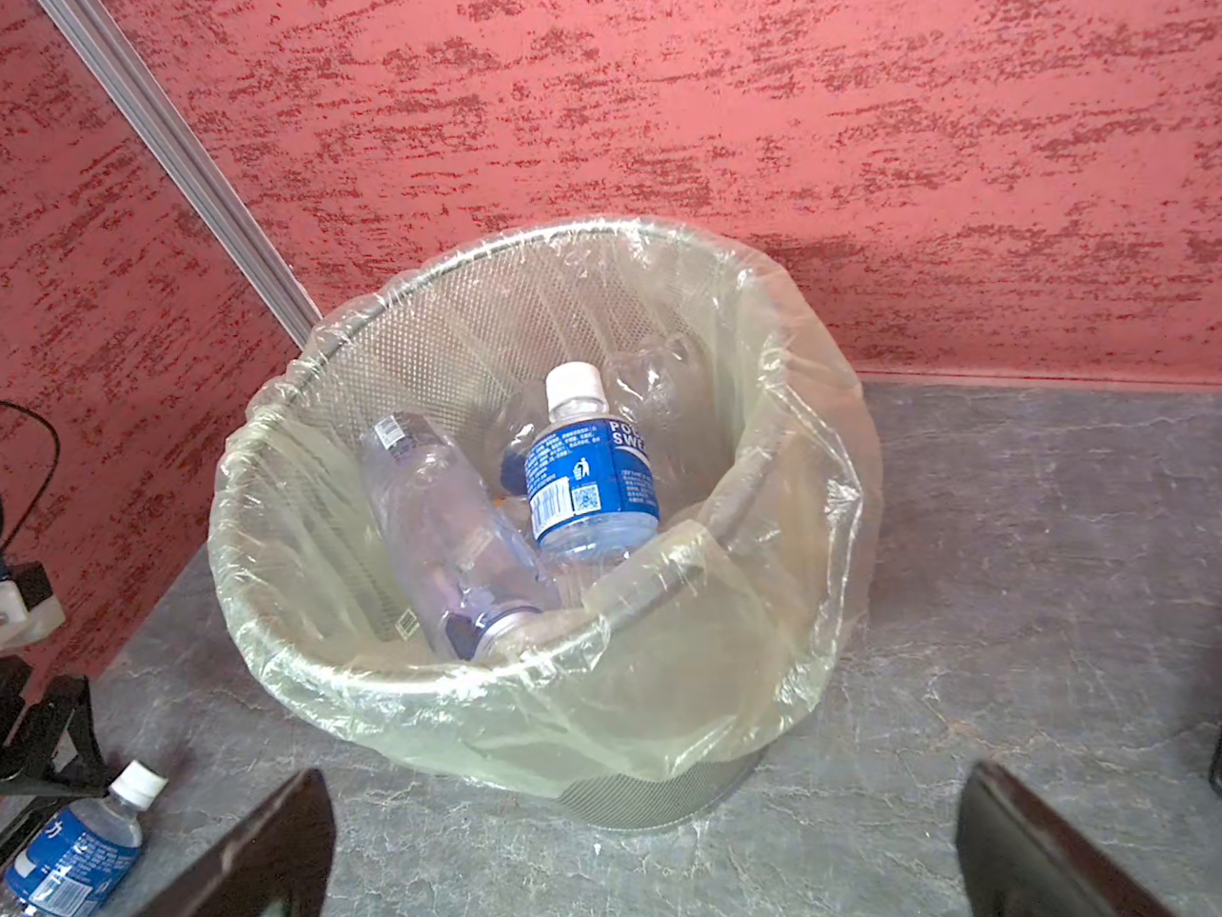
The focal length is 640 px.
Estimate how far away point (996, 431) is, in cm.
54.7
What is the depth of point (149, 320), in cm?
70.3
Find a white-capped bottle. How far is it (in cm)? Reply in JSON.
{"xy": [593, 500], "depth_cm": 29.3}
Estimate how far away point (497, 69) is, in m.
0.533
